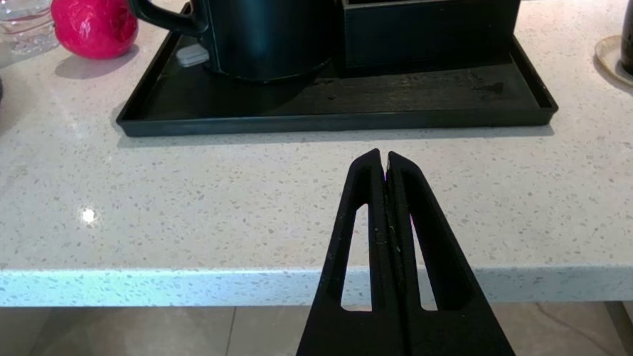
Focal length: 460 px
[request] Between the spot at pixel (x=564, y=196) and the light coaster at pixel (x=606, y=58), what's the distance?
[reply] 0.214 metres
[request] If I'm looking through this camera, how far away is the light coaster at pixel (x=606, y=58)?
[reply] 0.441 metres
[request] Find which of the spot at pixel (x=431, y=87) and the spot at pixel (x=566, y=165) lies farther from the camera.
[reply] the spot at pixel (x=431, y=87)
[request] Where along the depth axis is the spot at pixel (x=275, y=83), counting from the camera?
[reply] 0.443 metres
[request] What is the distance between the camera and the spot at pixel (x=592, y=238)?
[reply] 0.285 metres
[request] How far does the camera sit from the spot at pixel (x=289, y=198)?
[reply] 0.334 metres
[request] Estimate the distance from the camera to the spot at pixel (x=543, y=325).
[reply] 1.111 metres
